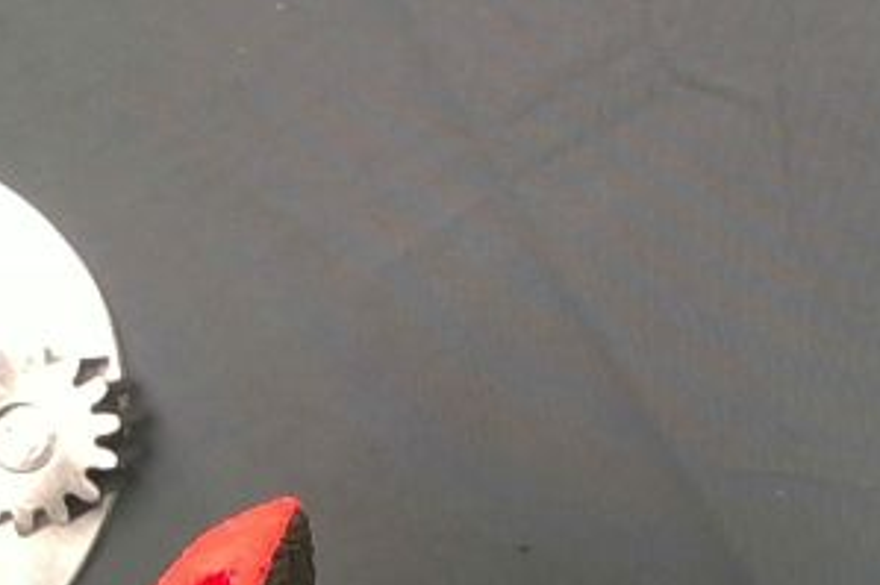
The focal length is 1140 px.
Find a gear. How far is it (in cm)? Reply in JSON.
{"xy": [22, 439], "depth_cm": 25.2}
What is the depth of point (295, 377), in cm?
28.7
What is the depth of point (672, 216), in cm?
30.1
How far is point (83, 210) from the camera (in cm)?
28.4
